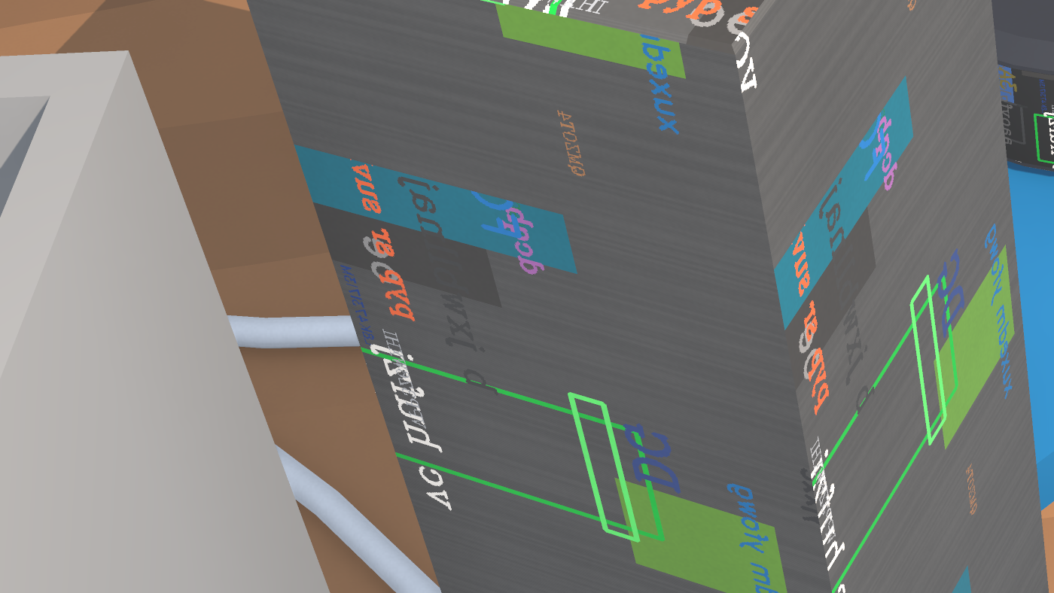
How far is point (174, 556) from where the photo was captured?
1.368 ft

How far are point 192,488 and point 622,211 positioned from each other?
0.092 meters

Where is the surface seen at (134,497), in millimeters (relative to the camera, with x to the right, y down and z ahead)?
(-56, 29, 403)

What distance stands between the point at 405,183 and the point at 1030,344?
0.630 feet

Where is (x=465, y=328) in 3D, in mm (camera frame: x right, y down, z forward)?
(-9, 5, 410)

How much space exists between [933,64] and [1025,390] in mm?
87

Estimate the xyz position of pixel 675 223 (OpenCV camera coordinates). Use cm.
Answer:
(1.9, -0.9, 36.7)

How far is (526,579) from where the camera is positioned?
451mm

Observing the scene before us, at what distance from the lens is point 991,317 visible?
43.9 centimetres

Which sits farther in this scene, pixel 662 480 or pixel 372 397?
pixel 372 397

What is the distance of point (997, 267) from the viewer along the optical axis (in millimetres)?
436

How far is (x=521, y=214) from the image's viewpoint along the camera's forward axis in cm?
38.4

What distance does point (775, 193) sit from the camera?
0.358 meters

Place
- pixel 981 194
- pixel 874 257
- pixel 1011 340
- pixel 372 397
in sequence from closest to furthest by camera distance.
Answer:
pixel 874 257 → pixel 981 194 → pixel 1011 340 → pixel 372 397

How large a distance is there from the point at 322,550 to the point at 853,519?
0.176 meters

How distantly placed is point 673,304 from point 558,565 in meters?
0.077

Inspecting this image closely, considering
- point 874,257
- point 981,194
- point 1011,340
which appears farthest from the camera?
point 1011,340

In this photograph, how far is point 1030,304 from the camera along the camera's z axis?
21.76 inches

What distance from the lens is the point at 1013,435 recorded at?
1.513ft

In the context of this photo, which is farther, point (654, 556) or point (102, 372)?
point (654, 556)

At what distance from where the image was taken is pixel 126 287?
401 millimetres

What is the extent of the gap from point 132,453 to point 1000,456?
14.4cm

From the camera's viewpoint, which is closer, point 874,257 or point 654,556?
point 874,257
